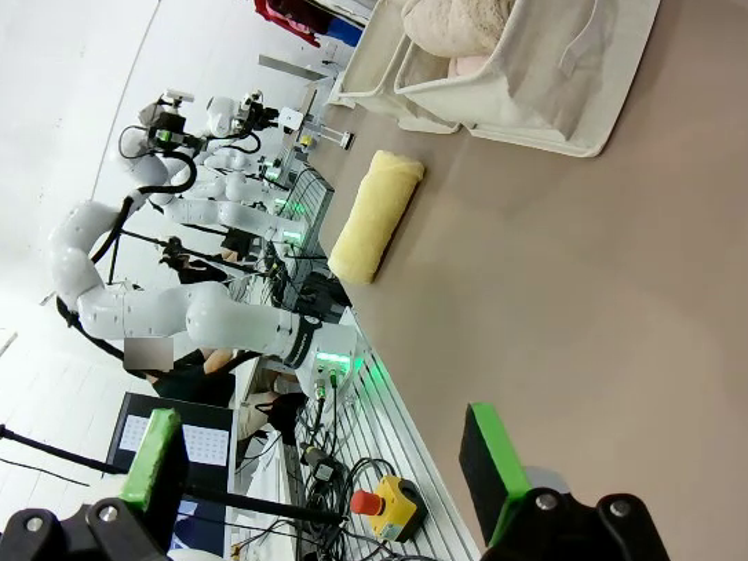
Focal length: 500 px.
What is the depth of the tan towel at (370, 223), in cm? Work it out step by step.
True size ≈ 21.1 cm
Edges: (344, 279), (402, 156)
Apparent size = √((402 - 344)² + (279 - 156)²) = 136 px
Depth = focal length · true size / apparent size = 500 · 21.1 / 136 = 77.6 cm
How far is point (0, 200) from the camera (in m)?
4.05
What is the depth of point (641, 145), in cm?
33.4
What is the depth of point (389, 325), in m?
0.69
